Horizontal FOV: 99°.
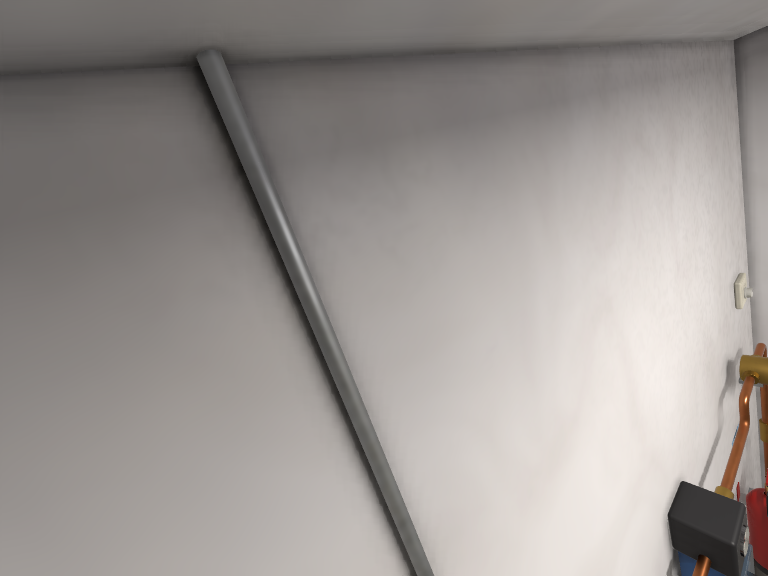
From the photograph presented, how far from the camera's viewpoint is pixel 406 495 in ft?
1.20

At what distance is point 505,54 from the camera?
1.505 ft

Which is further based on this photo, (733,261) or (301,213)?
(733,261)

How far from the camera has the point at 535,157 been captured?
19.86 inches

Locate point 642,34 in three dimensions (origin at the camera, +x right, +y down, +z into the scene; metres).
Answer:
(0.516, -0.506, 0.649)

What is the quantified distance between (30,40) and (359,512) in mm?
427

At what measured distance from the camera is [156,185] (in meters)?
0.23

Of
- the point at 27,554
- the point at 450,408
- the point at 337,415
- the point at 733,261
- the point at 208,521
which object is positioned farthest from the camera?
the point at 733,261

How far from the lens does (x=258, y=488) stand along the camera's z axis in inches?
10.83

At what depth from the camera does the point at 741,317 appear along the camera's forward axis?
56.38 inches

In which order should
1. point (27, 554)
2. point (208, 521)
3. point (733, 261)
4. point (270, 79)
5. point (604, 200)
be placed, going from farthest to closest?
point (733, 261) > point (604, 200) > point (270, 79) > point (208, 521) > point (27, 554)

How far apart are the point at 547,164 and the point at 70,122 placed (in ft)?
1.87

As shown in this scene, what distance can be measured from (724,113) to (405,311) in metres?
1.64

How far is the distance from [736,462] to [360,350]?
1418 millimetres

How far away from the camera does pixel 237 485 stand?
26.6cm

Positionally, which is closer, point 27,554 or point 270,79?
point 27,554

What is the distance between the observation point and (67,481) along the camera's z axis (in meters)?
0.21

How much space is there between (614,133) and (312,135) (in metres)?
0.68

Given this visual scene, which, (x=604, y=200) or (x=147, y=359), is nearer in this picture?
(x=147, y=359)

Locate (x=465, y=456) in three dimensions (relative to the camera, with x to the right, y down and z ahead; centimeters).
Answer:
(10.6, 21.8, 42.2)

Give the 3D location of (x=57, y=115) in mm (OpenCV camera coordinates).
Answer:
(-204, -108, 203)

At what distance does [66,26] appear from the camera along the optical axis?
0.567 ft
